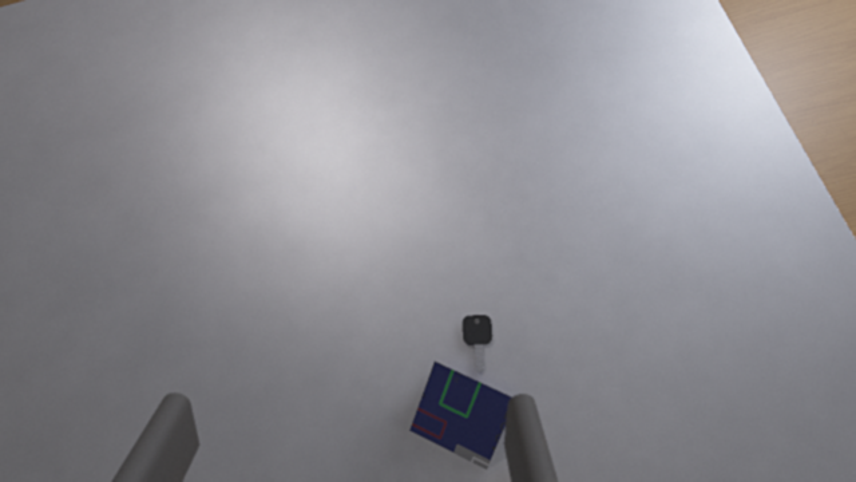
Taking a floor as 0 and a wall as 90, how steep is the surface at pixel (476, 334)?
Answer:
approximately 0°
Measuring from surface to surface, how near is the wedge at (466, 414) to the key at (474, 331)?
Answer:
approximately 8 mm
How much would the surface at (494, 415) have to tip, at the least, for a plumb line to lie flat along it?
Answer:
approximately 57°
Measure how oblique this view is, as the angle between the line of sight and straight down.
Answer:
approximately 20°
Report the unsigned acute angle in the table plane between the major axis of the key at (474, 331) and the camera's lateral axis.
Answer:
approximately 89°
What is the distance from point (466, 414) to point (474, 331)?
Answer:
approximately 58 mm
